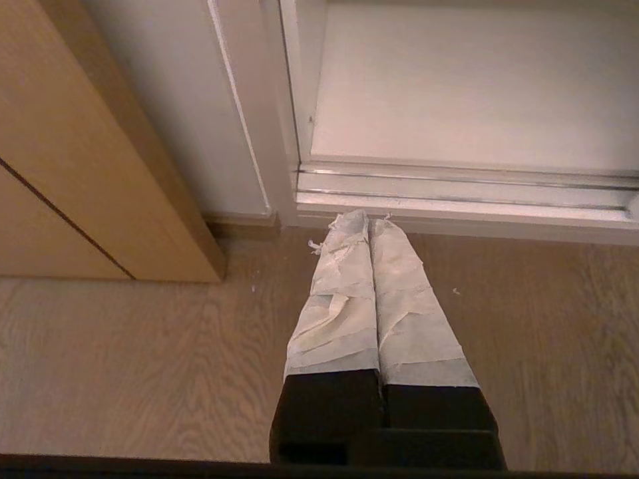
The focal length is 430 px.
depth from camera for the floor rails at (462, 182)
Roughly 0.770 metres
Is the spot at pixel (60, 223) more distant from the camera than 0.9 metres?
No
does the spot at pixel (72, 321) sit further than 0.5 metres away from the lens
Yes
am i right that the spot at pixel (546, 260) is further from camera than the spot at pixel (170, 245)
Yes
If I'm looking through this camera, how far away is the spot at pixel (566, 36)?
Roughly 0.925 metres
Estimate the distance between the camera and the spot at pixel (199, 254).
Roughly 0.639 metres
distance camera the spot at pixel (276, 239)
Roughly 0.806 metres
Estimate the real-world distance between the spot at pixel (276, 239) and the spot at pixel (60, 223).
Roughly 0.356 metres
